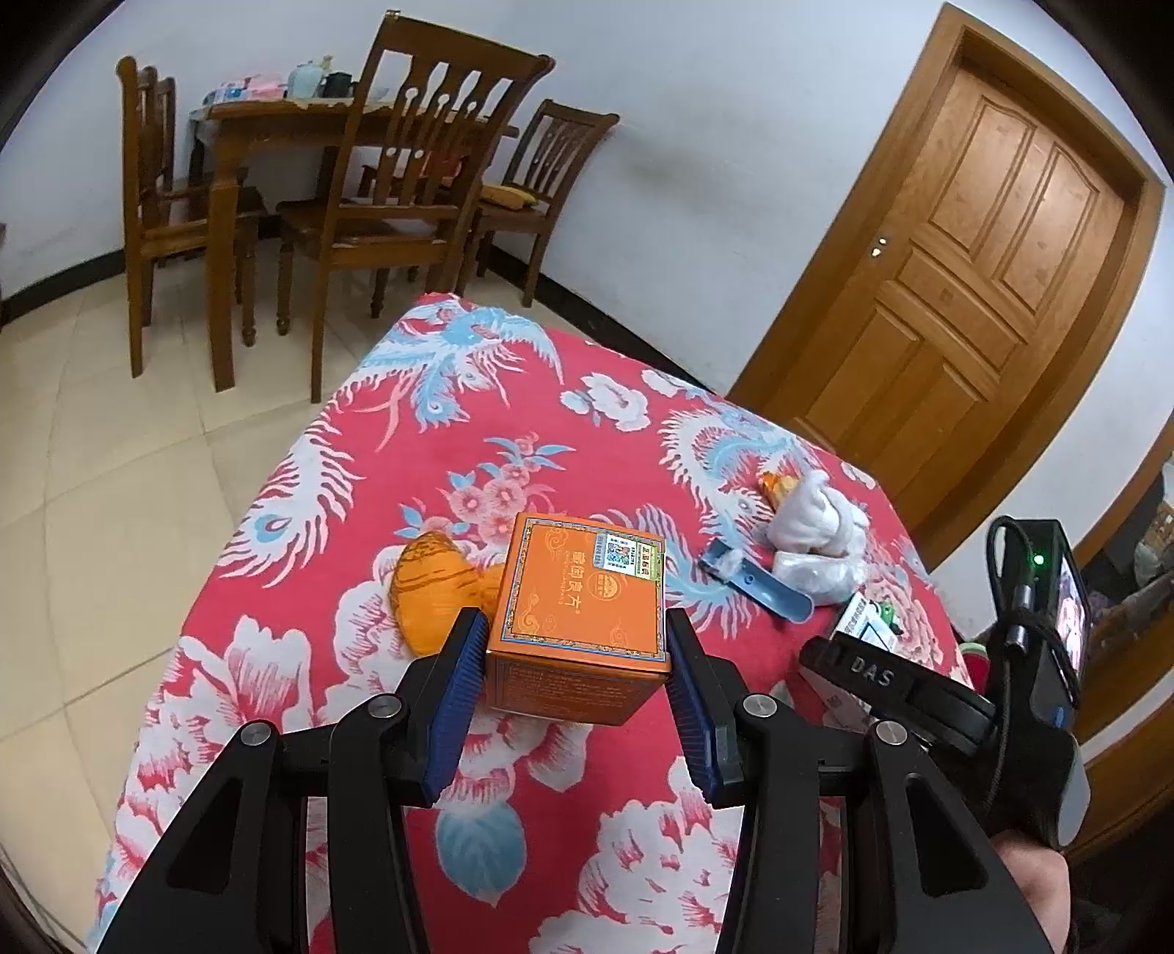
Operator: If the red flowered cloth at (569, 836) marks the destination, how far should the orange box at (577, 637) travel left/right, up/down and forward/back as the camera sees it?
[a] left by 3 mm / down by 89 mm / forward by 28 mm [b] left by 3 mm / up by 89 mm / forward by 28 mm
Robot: [a] left by 3 mm / down by 89 mm / forward by 28 mm
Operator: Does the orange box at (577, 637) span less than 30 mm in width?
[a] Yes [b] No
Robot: [b] No
